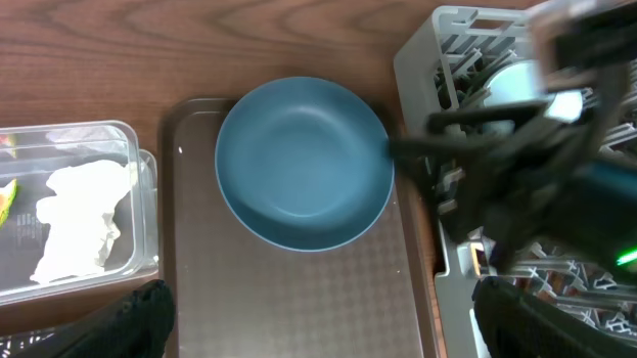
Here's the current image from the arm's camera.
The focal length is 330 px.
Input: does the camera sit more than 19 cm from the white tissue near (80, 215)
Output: Yep.
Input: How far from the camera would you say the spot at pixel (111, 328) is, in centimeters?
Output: 7.1 cm.
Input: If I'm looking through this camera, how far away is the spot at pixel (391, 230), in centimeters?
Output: 42.1 cm.
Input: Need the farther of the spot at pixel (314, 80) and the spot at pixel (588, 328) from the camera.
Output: The spot at pixel (314, 80).
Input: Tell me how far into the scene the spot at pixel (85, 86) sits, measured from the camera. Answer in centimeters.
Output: 38.6 cm.
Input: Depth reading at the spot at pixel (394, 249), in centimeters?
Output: 41.6 cm.
